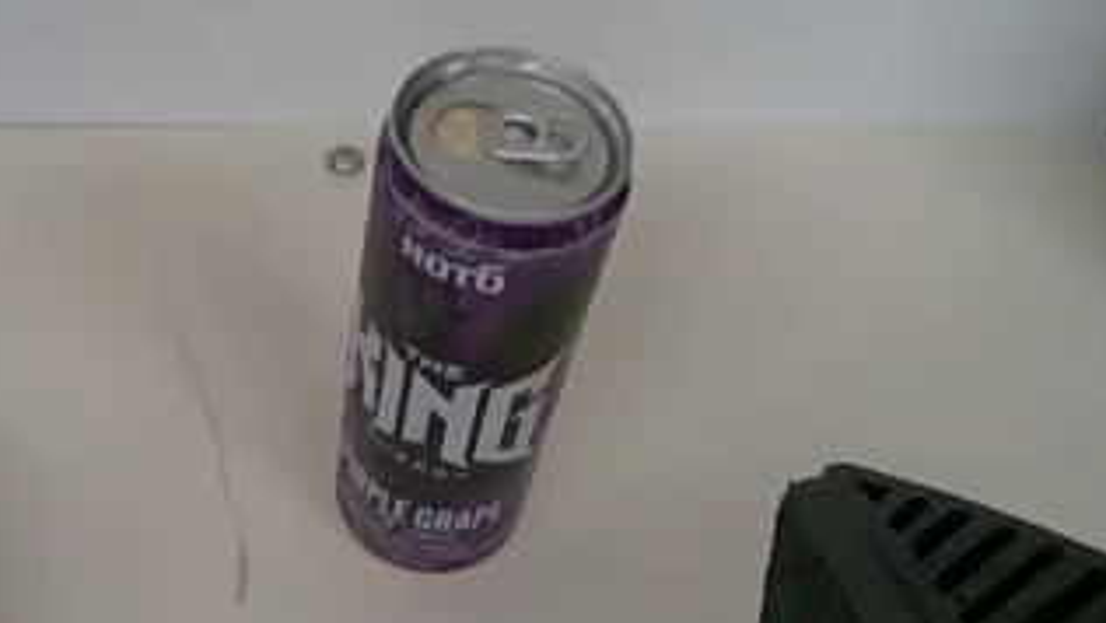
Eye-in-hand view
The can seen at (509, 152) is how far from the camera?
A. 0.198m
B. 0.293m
B.
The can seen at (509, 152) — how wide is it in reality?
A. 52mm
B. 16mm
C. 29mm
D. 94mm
A.
